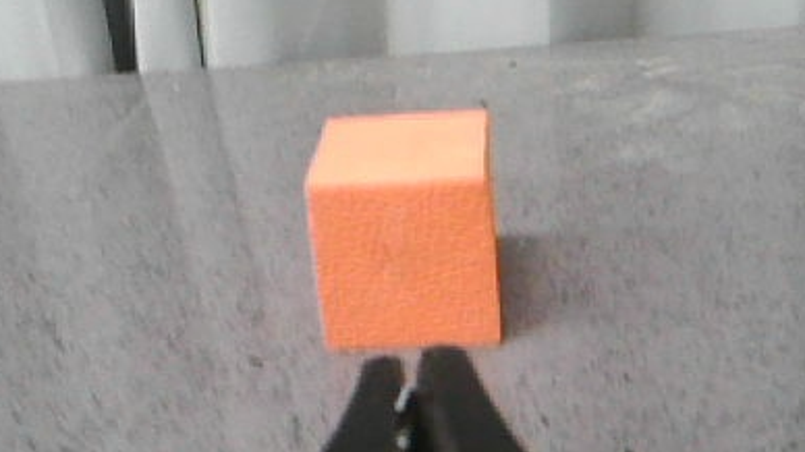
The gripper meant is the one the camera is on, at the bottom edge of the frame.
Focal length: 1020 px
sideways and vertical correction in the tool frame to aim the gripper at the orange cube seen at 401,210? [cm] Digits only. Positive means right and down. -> (-0.7, 5.9)
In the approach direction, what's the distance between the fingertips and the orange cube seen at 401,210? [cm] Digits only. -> 19.5
